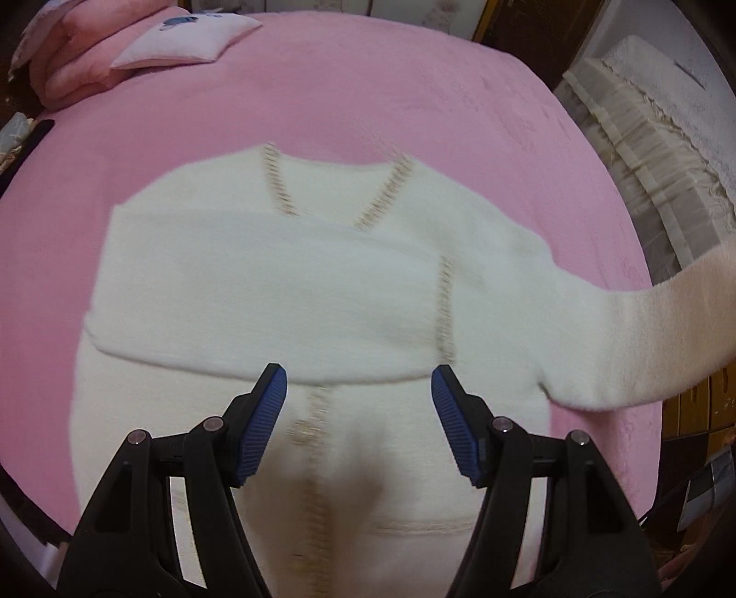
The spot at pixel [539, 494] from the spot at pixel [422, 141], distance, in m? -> The direct distance between the spot at pixel [539, 494] and the spot at pixel [422, 141] works out to 0.555 m.
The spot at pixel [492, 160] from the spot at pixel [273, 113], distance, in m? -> The direct distance between the spot at pixel [492, 160] and the spot at pixel [273, 113] works out to 0.406 m.
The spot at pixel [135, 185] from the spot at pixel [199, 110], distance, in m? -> The direct distance between the spot at pixel [135, 185] and the spot at pixel [199, 110] works out to 0.215 m.
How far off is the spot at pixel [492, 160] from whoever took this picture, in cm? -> The spot at pixel [492, 160] lies at roughly 44.0 cm from the camera.
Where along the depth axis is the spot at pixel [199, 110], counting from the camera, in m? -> Looking through the camera, the spot at pixel [199, 110] is about 0.396 m away.
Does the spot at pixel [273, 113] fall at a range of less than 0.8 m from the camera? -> yes
